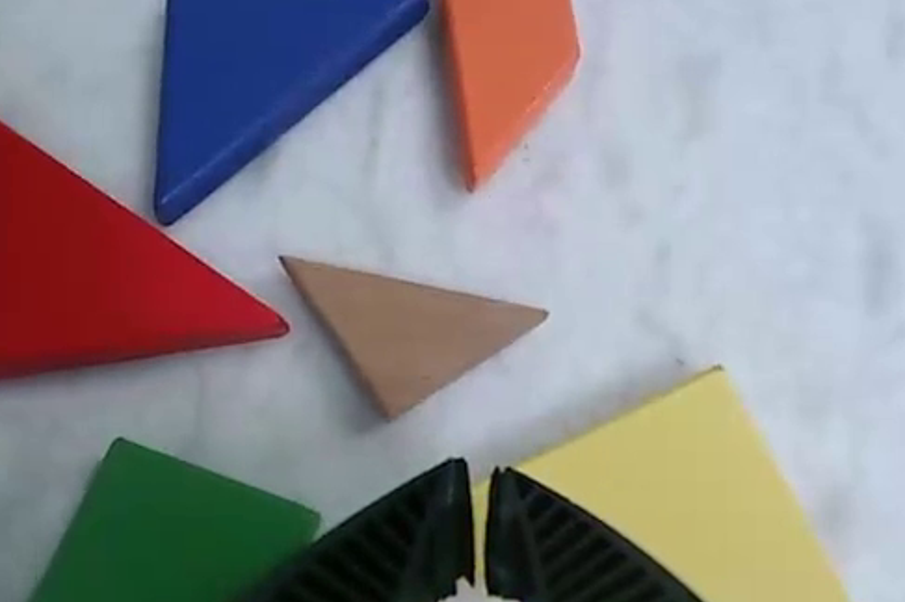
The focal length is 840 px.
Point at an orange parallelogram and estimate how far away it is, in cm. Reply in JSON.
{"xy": [504, 49], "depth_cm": 15.8}
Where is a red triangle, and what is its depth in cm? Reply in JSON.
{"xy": [49, 262], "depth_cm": 14.0}
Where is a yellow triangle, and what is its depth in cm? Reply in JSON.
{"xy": [699, 519], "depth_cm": 15.0}
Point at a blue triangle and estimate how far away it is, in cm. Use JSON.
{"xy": [262, 75], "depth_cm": 15.3}
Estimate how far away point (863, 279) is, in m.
0.166
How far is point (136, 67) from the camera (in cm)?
15.7
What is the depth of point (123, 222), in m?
0.143
